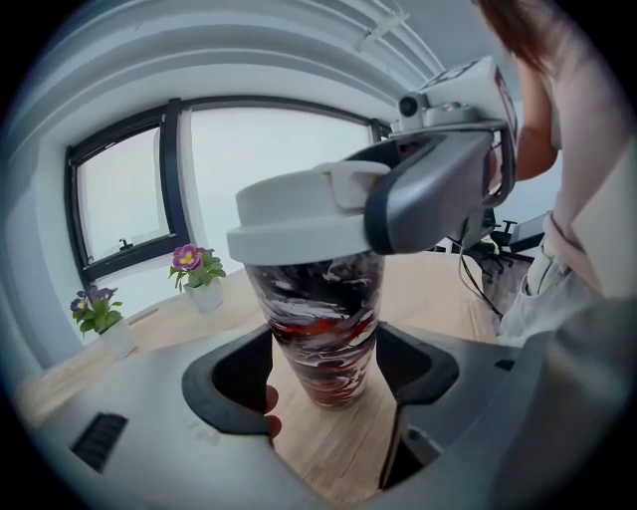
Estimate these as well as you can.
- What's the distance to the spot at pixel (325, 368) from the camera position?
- 2.9 inches
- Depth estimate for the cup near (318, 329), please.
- 2.4 inches
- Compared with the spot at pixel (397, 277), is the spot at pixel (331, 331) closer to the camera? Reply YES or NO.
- YES
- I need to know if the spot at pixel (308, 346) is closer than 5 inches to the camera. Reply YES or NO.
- YES
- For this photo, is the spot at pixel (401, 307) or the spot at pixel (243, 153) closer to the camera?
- The spot at pixel (401, 307)
